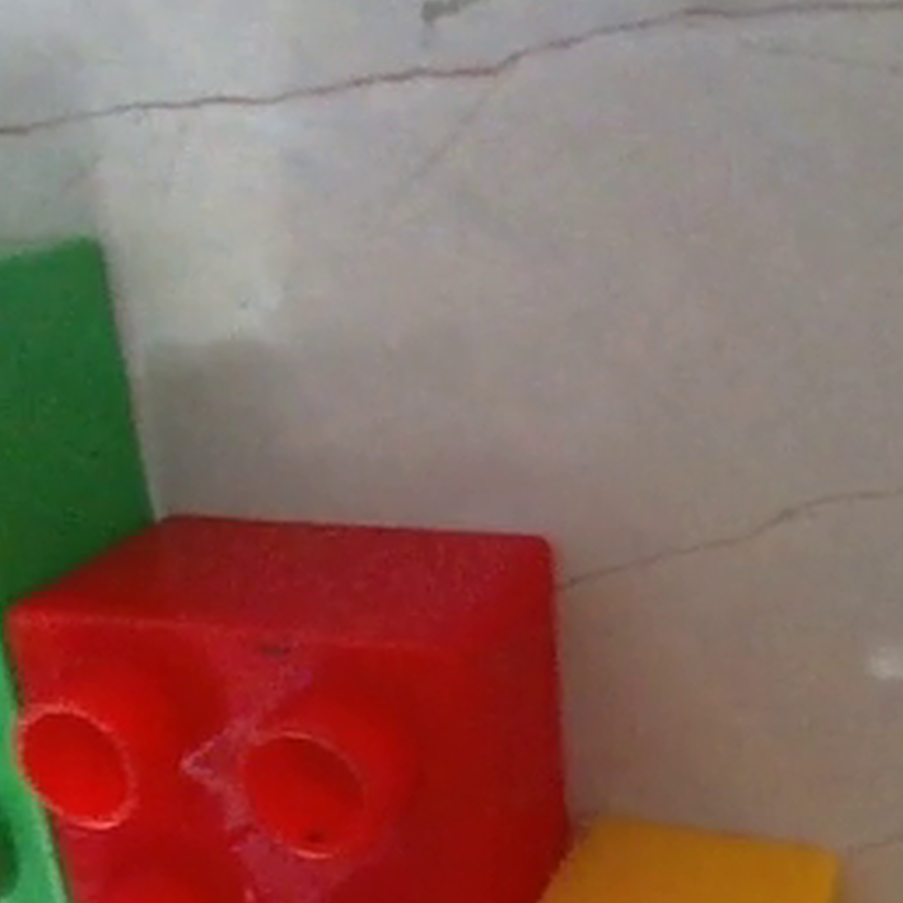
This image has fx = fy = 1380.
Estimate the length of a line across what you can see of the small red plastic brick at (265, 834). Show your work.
True size: about 3.5 cm
Opposite edges: (63, 852), (561, 808)
Size in pixels = sqrt((561 - 63)^2 + (852 - 808)^2) = 500 px
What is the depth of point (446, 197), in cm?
8.8
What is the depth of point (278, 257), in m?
0.09
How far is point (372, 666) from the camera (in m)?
0.08
